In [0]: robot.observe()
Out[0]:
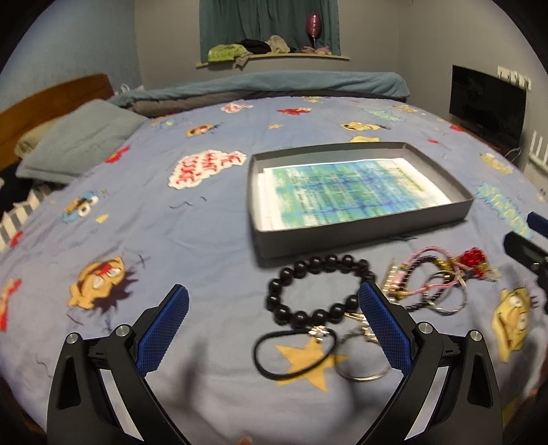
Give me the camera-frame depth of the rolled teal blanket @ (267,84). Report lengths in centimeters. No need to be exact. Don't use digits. ninety-five centimetres
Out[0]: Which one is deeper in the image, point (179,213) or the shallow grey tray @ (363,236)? point (179,213)
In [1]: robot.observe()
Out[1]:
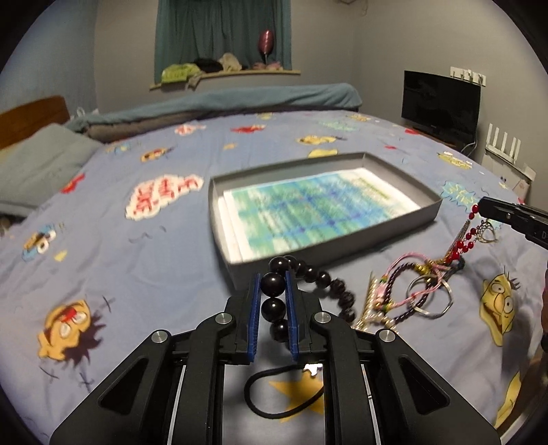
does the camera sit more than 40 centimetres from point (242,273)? no
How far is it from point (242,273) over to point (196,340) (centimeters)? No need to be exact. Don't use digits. eleven centimetres
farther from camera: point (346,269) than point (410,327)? yes
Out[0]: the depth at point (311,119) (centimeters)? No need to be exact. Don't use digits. fifty-nine centimetres
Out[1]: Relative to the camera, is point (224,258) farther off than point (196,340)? yes
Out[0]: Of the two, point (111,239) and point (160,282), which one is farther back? point (111,239)
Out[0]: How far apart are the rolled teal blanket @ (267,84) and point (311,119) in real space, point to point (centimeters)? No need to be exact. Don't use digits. fifty-nine centimetres
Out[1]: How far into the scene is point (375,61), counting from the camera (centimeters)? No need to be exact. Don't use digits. one hundred forty-nine centimetres
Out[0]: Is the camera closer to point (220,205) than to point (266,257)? no
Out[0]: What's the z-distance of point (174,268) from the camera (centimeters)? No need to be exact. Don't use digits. twenty-one centimetres
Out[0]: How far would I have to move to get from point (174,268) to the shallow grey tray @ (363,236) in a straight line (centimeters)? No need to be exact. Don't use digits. twenty centimetres
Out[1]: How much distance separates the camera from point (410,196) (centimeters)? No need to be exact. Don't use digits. twenty-nine centimetres
